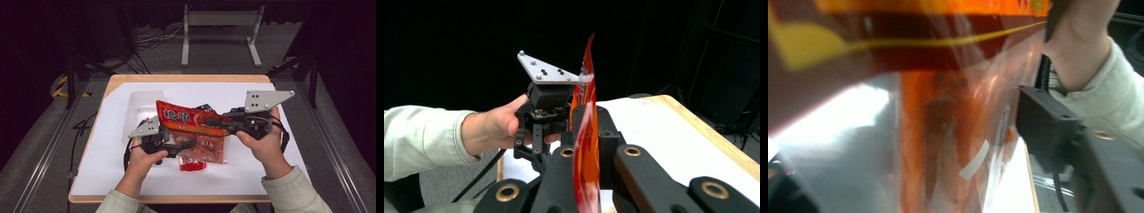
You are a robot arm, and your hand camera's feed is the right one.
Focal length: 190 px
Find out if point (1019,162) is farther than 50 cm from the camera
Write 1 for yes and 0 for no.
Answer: 0
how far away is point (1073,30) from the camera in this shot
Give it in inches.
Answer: Depth: 8.0 in.
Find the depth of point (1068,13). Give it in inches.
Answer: Somewhere near 7.7 in.
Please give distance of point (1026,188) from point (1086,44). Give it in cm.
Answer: It's about 22.3 cm.
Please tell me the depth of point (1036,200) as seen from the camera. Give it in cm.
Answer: About 28.9 cm from the camera.
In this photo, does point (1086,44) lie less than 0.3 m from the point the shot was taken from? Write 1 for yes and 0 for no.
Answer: 1
